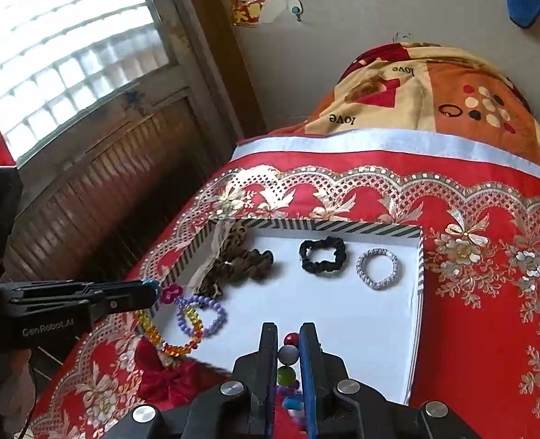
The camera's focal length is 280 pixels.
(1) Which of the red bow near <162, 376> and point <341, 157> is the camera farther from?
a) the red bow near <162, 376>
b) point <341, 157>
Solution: b
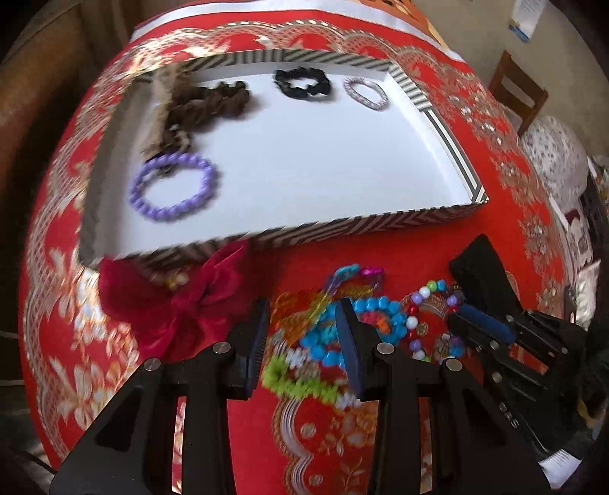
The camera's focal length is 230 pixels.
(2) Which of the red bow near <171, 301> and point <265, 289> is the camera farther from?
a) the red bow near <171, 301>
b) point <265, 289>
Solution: b
